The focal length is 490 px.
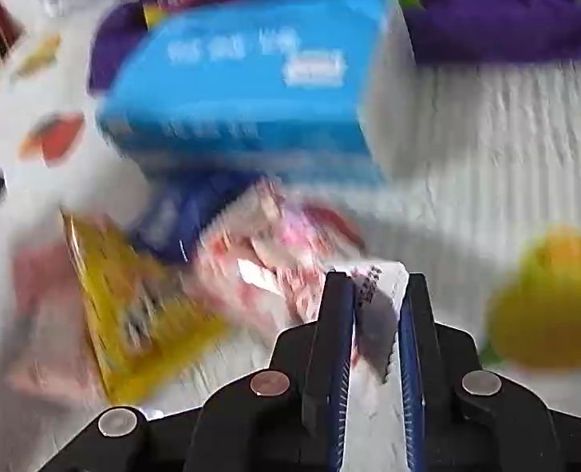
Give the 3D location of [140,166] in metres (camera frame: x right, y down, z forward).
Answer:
(-0.088, -0.038, 0.276)

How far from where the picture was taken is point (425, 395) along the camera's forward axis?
0.260 feet

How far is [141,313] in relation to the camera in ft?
0.65

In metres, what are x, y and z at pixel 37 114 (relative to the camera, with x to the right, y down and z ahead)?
(-0.237, -0.100, 0.402)

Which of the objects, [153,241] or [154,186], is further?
[154,186]

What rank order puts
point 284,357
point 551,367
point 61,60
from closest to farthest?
point 284,357
point 551,367
point 61,60

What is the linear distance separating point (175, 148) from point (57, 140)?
0.18 metres

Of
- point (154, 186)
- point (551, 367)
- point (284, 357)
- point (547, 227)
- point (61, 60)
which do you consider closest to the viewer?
point (284, 357)

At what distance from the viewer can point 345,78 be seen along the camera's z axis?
190 millimetres

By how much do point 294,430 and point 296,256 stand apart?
0.12 metres

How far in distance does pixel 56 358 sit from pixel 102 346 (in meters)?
0.04

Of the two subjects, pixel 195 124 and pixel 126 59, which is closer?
pixel 195 124

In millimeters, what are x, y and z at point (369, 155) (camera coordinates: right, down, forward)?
(33, -33, 201)

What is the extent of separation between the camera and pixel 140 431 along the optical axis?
7.4 cm

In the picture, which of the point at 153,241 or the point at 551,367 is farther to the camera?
the point at 153,241

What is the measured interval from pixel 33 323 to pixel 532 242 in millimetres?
242

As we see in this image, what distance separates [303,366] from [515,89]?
200mm

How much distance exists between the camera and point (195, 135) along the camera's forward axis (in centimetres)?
22.8

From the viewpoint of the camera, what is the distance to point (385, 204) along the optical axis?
0.22 meters

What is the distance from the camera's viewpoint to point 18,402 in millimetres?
238

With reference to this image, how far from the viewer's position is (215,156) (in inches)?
9.47

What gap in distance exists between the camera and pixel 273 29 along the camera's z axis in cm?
22.1

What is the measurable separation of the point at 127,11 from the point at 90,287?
0.878ft
